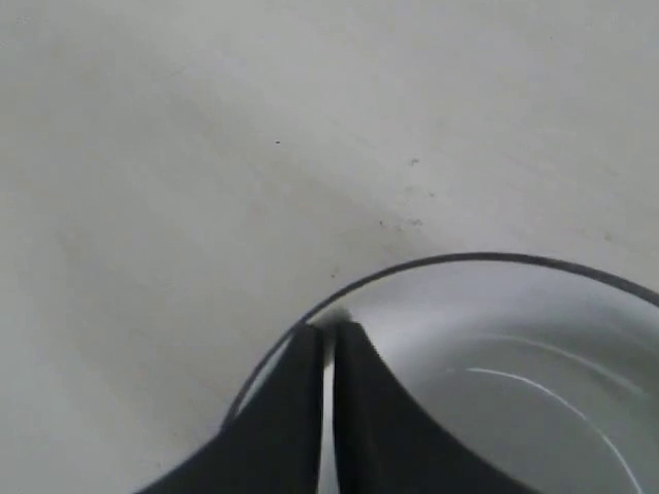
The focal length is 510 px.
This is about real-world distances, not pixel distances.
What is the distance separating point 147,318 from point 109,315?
21mm

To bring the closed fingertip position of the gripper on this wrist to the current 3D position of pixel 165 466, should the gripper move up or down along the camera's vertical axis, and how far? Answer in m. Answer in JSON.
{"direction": "down", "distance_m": 0.067}

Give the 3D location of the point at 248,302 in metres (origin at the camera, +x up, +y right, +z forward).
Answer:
(-0.033, -0.035, 0.223)

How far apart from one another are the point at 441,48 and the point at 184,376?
187 millimetres

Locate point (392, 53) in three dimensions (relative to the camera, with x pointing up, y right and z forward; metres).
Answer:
(0.083, 0.031, 0.242)

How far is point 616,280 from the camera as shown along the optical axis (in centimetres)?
18.7

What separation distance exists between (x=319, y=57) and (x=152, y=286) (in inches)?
5.41

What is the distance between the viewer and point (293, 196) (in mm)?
233

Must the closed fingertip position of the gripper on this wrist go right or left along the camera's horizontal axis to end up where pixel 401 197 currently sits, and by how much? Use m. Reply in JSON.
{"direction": "right", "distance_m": 0.032}

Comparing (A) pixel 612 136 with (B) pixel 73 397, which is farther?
(B) pixel 73 397

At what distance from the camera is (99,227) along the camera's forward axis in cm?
25.7

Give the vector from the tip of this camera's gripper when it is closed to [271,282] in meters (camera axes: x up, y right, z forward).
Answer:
(0.007, -0.024, 0.103)

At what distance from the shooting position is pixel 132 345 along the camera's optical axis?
232 millimetres

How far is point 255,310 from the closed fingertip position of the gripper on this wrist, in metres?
0.106

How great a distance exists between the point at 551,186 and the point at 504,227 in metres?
0.025

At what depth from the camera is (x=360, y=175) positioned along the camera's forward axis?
0.227 metres

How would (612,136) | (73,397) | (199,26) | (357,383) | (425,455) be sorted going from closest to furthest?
1. (425,455)
2. (357,383)
3. (612,136)
4. (73,397)
5. (199,26)

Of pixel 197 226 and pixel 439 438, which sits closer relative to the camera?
pixel 439 438

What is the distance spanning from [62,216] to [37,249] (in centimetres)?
2.1

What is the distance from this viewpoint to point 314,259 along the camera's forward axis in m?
0.221

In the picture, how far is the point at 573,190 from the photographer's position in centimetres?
20.1

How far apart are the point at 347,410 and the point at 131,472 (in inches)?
6.83

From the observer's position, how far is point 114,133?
0.273 m

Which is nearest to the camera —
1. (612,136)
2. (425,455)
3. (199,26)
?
(425,455)

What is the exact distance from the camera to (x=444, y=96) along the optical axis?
0.228 m

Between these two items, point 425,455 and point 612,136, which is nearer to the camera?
point 425,455

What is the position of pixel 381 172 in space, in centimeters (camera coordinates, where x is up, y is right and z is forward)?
(2.4, 2.4, 22.5)
